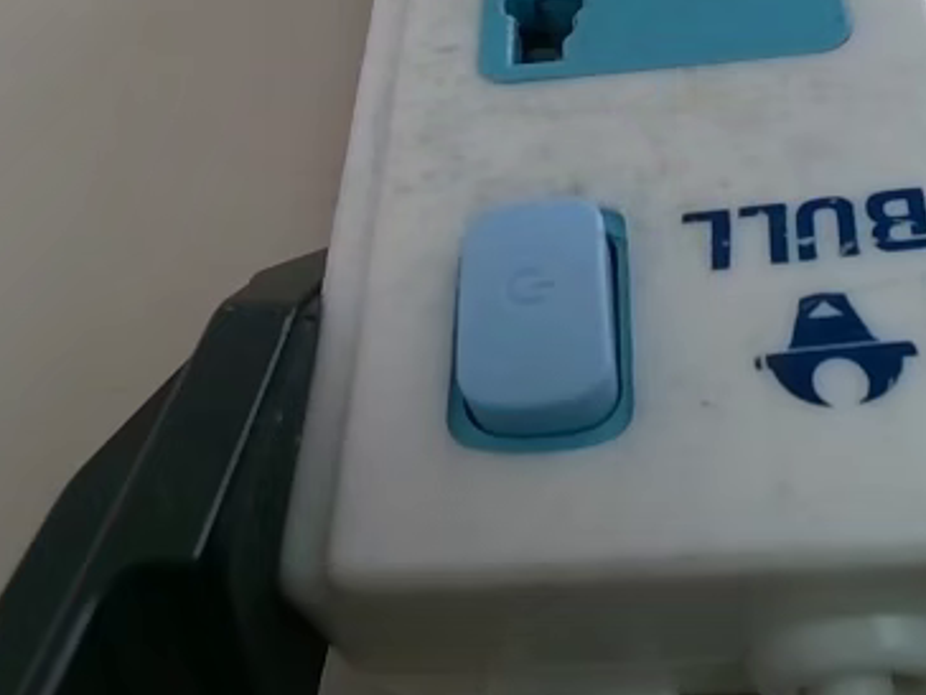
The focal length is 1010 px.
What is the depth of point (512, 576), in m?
0.063
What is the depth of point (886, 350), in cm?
6.7
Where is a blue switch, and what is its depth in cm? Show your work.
Pixel: (538, 360)
Edges: (456, 318), (614, 318)
Apparent span = 614 - 456 = 158 px
True span ≈ 1.1 cm
Depth = focal length × true span / apparent span = 1010 × 1.1 / 158 = 7.0 cm
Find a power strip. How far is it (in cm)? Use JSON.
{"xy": [713, 388], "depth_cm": 6.8}
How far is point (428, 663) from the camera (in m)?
0.072
